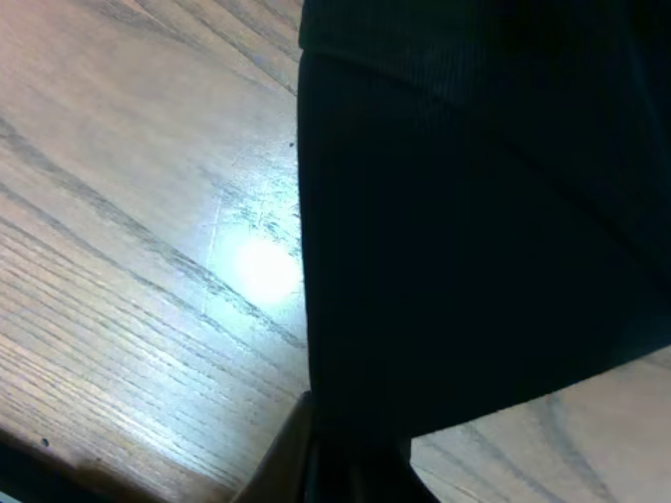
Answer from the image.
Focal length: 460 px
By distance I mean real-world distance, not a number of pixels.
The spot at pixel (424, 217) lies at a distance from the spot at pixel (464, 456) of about ten centimetres.
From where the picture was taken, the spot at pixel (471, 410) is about seventeen centimetres away.
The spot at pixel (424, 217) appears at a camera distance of fifteen centimetres.
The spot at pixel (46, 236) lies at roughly seventeen centimetres from the camera.
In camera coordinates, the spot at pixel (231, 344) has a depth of eighteen centimetres.
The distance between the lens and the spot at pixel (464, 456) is eighteen centimetres.
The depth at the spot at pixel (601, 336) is sixteen centimetres.
